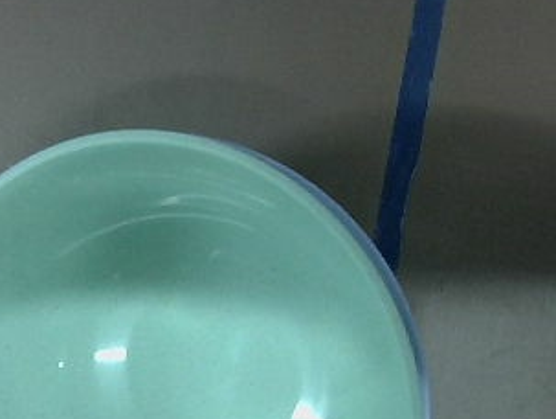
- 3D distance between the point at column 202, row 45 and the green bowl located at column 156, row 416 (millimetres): 126
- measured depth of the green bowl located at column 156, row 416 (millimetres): 287
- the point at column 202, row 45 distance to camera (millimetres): 290
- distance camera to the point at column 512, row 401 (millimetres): 276
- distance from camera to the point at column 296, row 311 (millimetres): 277
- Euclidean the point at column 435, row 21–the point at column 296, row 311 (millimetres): 103
